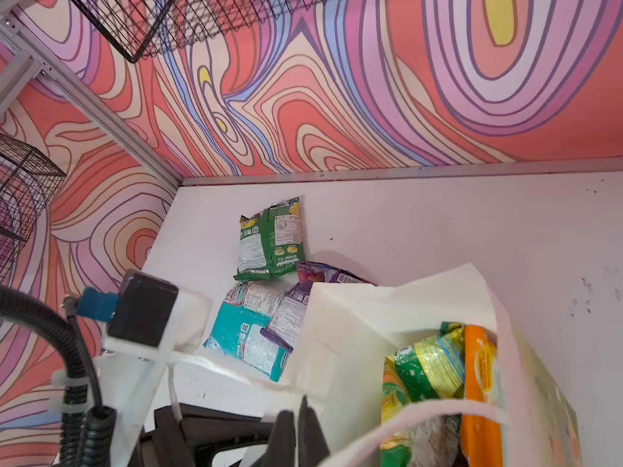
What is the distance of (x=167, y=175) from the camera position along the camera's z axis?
0.858 m

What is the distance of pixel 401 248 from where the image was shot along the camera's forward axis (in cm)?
53.2

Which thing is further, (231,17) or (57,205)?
(57,205)

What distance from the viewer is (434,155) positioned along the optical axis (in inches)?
23.14

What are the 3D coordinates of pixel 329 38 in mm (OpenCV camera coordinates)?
(23, -253, 466)

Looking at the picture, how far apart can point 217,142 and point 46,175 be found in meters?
0.321

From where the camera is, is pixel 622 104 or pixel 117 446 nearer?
pixel 117 446

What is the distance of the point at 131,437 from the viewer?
0.156 metres

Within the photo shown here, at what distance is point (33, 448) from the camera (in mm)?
629

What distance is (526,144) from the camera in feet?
1.700

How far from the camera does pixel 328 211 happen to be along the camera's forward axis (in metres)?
0.628

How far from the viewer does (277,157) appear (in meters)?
0.710

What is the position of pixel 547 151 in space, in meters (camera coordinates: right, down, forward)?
(0.353, -0.115, 0.519)

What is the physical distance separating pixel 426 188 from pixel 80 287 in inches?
29.06

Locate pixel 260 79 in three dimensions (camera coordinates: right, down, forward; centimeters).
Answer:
(-8.8, -24.1, 55.4)

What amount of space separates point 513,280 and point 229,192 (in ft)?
1.901

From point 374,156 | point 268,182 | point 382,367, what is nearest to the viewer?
point 382,367

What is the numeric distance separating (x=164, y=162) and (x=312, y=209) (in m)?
0.456

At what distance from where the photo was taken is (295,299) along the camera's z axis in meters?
0.504

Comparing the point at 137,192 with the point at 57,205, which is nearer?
the point at 57,205

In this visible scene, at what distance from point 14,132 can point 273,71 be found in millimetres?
498

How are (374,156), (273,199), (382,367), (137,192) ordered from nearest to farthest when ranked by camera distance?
(382,367), (374,156), (273,199), (137,192)

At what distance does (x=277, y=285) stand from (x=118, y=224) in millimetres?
450
